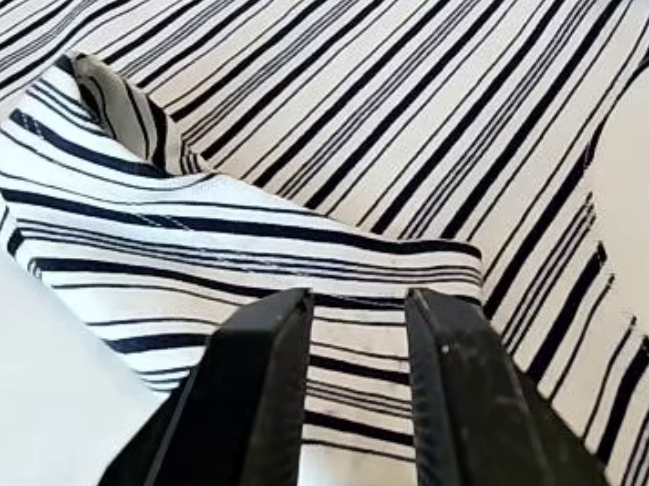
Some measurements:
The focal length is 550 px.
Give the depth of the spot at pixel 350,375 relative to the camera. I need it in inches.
4.9 inches

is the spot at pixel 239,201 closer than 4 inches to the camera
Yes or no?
no

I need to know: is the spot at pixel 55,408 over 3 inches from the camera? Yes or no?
yes

